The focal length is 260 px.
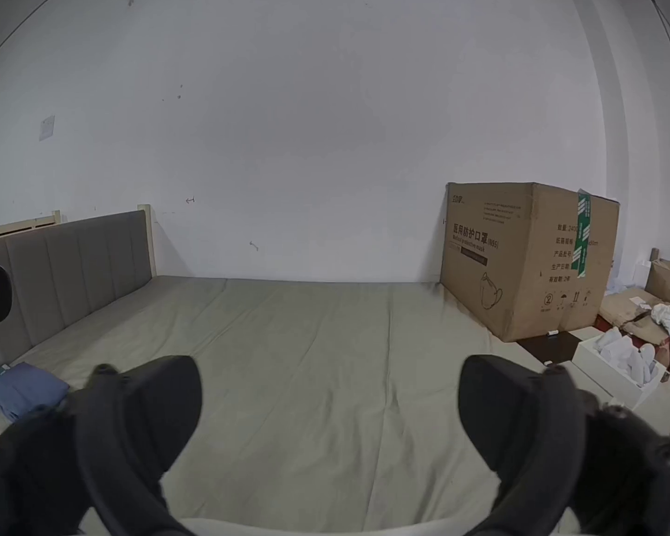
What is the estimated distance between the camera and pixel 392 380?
58.5 centimetres

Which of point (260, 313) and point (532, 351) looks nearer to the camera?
point (532, 351)

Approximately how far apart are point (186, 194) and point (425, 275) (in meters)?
1.264

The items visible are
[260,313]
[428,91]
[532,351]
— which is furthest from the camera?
[428,91]

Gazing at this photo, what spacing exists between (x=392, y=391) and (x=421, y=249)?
0.843 metres

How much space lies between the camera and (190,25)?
2.811 ft

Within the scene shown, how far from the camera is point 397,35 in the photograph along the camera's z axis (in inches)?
36.75

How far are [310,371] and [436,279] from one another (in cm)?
90.7

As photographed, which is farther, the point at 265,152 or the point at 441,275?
the point at 441,275

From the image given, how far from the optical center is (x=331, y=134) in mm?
1084

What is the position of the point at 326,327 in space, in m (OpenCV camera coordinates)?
(-0.025, 0.191, 0.835)

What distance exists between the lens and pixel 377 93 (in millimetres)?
1031

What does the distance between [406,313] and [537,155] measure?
1163mm

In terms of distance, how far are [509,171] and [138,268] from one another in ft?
6.350

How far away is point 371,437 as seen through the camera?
424 millimetres

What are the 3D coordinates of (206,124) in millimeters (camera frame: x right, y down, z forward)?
(-619, -680, 1038)

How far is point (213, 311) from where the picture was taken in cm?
88.4

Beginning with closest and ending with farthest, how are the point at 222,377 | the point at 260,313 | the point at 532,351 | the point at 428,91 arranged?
the point at 222,377
the point at 532,351
the point at 260,313
the point at 428,91

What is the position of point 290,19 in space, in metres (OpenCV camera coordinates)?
(-0.214, -1.219, 0.895)

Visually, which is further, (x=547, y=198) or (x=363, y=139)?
(x=363, y=139)

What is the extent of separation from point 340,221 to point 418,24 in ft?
3.713

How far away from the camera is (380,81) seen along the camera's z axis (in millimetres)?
1014

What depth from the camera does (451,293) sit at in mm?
1125
